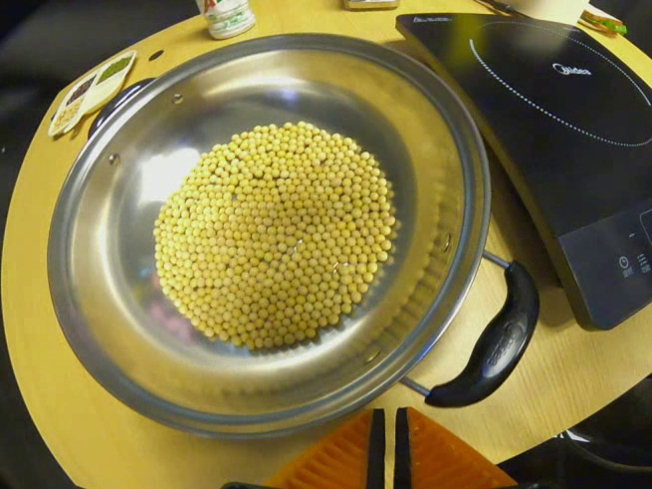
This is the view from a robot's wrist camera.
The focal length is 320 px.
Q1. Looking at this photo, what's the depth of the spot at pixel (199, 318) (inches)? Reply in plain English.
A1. From the viewpoint of this photo, the spot at pixel (199, 318) is 7.3 in away.

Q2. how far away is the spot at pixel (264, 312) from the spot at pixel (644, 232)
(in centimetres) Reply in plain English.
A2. The distance of the spot at pixel (644, 232) from the spot at pixel (264, 312) is about 26.1 cm.

